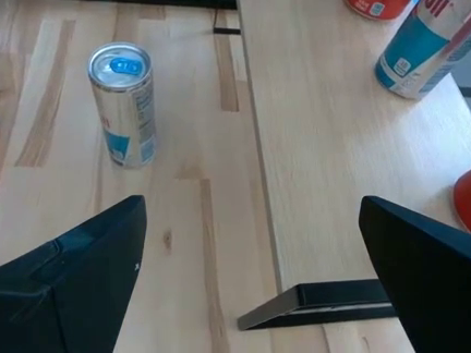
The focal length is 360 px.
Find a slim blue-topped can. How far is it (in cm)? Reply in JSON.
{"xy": [124, 104], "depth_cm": 29.9}
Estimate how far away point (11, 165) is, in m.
0.374
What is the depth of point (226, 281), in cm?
34.6
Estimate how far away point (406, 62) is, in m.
0.280
